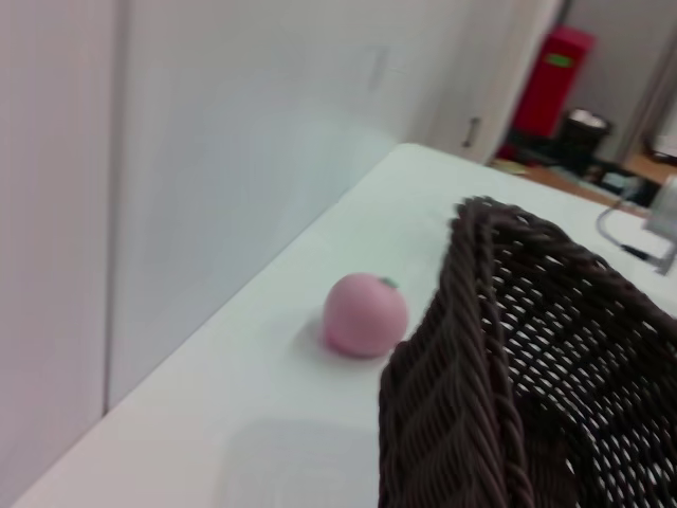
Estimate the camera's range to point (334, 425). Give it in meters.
0.427
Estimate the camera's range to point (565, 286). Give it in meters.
0.358
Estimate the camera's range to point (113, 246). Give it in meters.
0.344
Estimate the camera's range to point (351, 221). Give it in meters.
0.669
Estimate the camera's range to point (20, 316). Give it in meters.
0.298
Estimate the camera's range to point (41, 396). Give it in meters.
0.335
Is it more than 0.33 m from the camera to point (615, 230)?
yes
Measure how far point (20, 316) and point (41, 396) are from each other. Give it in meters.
0.059
